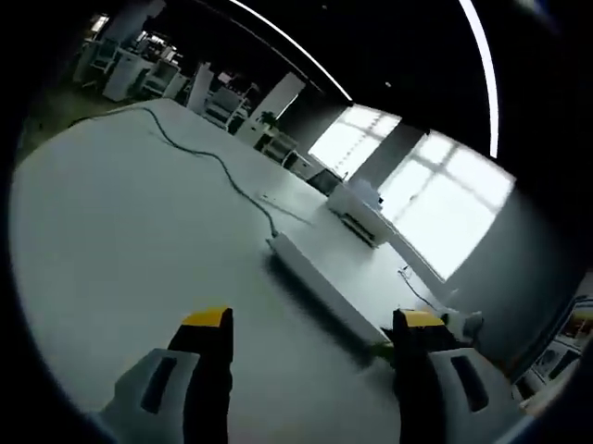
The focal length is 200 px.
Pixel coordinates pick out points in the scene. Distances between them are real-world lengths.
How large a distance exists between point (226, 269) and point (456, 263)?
265.6 cm

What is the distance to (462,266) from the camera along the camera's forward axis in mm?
1837

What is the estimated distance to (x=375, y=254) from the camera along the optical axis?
36.33 inches

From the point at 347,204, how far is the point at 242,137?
2393mm

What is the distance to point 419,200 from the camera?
8.297ft

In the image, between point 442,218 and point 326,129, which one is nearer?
point 442,218

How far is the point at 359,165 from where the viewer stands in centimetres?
344.2

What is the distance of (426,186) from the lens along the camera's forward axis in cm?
249.2

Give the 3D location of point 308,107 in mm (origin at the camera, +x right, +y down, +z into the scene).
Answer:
(-42, -3512, 5281)

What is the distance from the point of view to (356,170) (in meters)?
3.469

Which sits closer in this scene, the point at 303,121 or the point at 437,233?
the point at 437,233

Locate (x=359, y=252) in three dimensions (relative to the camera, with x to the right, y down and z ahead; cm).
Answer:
(18.9, 12.0, 72.1)

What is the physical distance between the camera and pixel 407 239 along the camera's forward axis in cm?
250.0

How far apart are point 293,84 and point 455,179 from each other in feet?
15.977

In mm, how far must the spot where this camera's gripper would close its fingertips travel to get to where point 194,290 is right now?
111

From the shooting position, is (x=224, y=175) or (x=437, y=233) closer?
(x=224, y=175)

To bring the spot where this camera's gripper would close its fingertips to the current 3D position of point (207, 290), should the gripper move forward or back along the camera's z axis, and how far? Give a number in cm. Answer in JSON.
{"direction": "forward", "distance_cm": 4.0}

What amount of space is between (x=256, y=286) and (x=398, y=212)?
9.387 feet

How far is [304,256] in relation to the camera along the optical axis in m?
0.256

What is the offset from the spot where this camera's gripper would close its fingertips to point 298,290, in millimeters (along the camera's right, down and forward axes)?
(-13, 53, 153)

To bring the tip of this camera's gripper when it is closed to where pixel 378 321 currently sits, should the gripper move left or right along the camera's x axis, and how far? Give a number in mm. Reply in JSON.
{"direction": "right", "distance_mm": 153}

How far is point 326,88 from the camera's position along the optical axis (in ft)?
14.526

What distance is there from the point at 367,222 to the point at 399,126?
297.6cm

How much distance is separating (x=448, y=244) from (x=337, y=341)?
8.409 ft

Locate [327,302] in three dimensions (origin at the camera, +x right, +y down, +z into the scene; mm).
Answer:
(24, 105, 239)

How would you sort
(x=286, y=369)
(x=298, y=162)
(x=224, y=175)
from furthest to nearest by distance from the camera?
1. (x=298, y=162)
2. (x=224, y=175)
3. (x=286, y=369)

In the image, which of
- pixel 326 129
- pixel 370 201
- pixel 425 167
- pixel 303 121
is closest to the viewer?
pixel 370 201
